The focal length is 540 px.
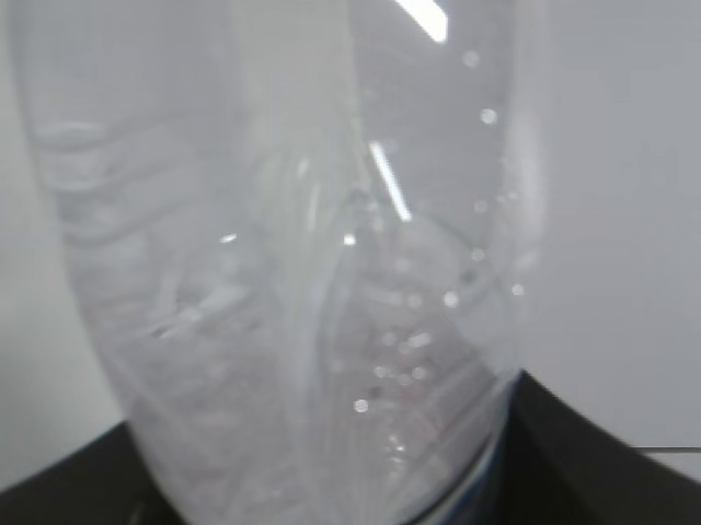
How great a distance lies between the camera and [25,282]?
0.702ft

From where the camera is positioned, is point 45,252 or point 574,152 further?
point 574,152

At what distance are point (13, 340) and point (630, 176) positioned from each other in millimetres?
358

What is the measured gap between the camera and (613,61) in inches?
13.86

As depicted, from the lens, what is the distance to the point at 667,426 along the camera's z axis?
0.361 metres

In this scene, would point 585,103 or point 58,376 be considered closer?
point 58,376

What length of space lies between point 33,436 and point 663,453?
36.8 centimetres

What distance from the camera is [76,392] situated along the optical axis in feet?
0.760

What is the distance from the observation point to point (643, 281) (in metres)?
0.370

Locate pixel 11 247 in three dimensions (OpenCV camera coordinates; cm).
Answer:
(-13.0, 0.2, 20.7)

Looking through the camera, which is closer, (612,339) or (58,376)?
(58,376)

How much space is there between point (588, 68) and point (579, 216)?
0.317 ft

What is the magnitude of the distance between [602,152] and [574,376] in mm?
154

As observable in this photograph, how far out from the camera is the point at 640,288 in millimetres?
371

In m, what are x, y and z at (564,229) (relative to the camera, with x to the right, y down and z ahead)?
(0.143, -0.009, 0.365)

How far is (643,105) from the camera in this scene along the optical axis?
1.160ft

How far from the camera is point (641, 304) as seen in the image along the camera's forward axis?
372 millimetres

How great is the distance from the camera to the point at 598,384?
371mm

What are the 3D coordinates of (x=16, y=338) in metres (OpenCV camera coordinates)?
(-0.128, 0.037, 0.207)

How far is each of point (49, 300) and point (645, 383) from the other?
0.362 meters

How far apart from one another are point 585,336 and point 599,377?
0.097 ft
